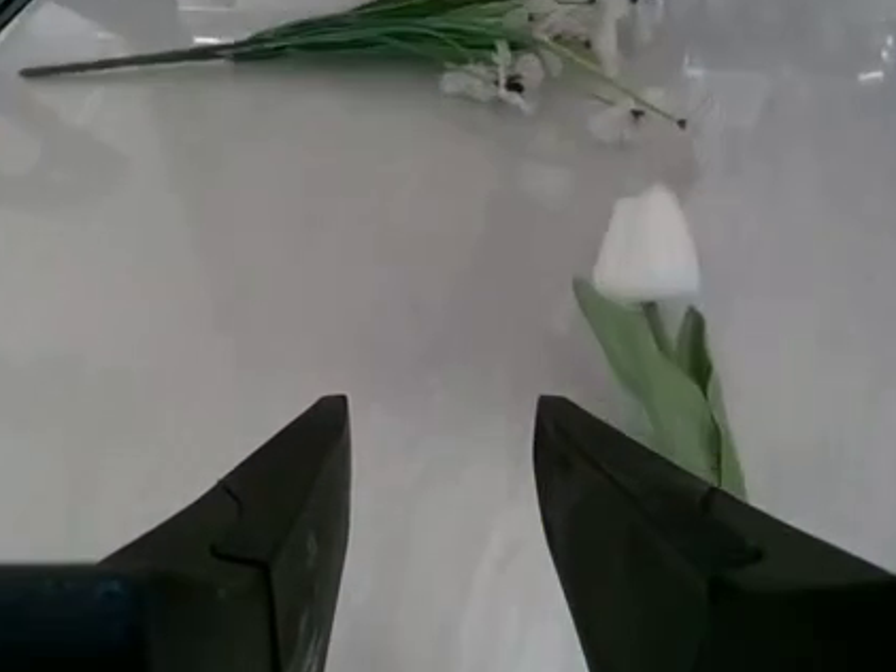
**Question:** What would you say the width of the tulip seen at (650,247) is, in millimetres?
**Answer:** 30mm

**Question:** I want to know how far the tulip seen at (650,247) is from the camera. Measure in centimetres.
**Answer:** 22.5cm

